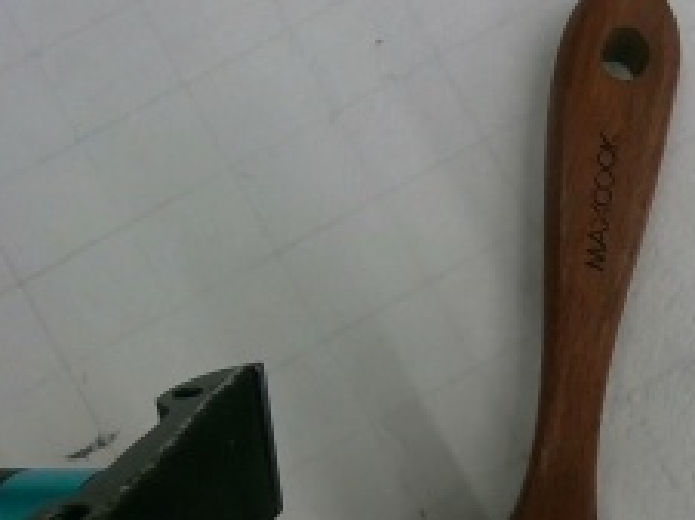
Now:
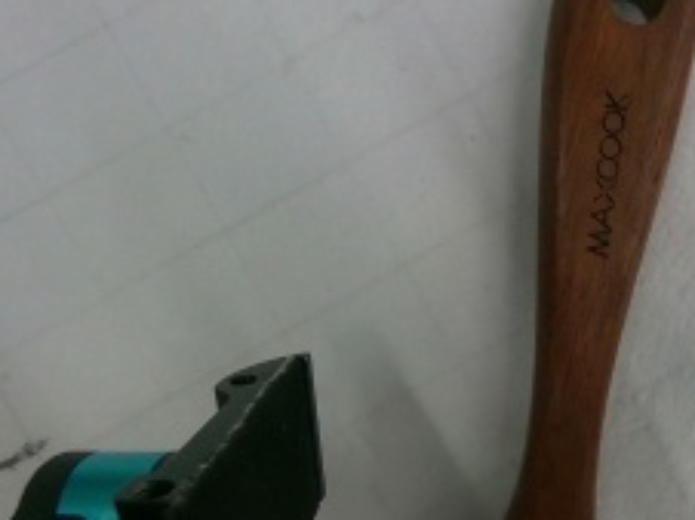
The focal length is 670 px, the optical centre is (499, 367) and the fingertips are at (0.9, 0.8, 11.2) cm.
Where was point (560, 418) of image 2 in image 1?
[564, 407]
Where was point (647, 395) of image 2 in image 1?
[640, 394]
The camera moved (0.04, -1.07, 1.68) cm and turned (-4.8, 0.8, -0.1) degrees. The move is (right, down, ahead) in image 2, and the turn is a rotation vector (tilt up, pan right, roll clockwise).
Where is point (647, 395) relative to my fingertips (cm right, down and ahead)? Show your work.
Match in image 1: (640, 394)
Lens distortion: small
Without the rotation = (640, 394) rotated by (4.8, -0.8, 0.1) degrees = (630, 338)
Shift in y = 338 - 395 = -57 px
Pixels from centre = 338 - 367 = -29 px
Depth = (focal length × move down - pixels from centre × move ahead) / shift = (670 × (-1.07) - (-29) × 1.68) / (-57) = (-716.9 - (-48.72)) / (-57) = -668.18 / (-57) = 11.7 cm
Right of the camera = (x - centre x) × depth / focal length = (647 - 499) × 11.7 / 670 = 2.6 cm
Down from the camera = (y - centre y) × depth / focal length = (395 - 367) × 11.7 / 670 = 0.5 cm
From the fingertips = (right, down, depth) - fingertips = (2.6, 0.5, 11.7) - (0.9, 0.8, 11.2) = (1.7, -0.3, 0.5) cm
Between the fingers? maybe
